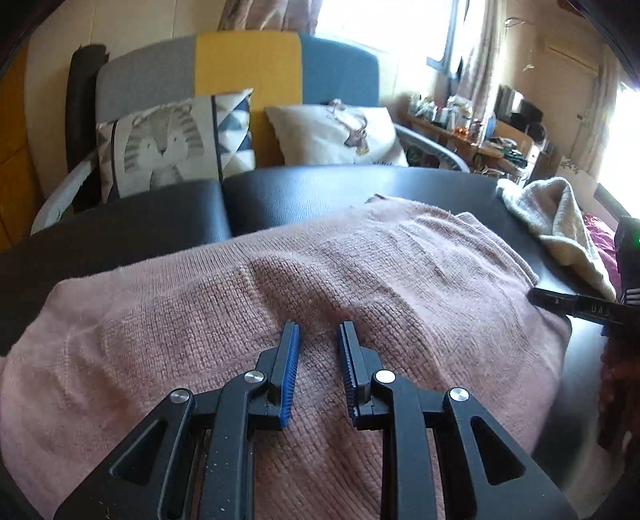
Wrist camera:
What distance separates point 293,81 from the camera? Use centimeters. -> 68.3
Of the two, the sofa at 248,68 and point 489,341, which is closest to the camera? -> point 489,341
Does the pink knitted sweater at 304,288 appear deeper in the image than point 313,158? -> No
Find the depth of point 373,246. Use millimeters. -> 172
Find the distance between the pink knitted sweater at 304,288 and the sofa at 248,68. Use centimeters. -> 84.8
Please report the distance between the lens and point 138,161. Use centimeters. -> 50.9
